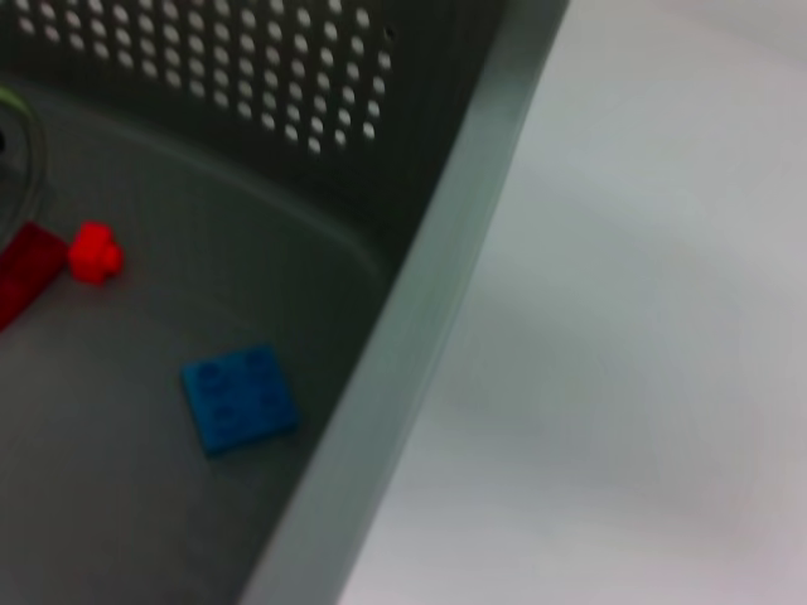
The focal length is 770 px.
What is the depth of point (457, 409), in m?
0.283
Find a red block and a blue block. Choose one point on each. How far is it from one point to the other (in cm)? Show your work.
Red block: at (95, 250), depth ≈ 27.4 cm
Blue block: at (241, 398), depth ≈ 26.0 cm
Offset in the image plane ≈ 7.5 cm
Depth offset = 27.4 - 26.0 = 1.4 cm
Total distance = √(offset in the image plane² + depth offset²) = √(7.5² + 1.4²) = 7.6 cm
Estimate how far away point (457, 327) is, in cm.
30.2
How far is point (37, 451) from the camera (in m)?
0.245
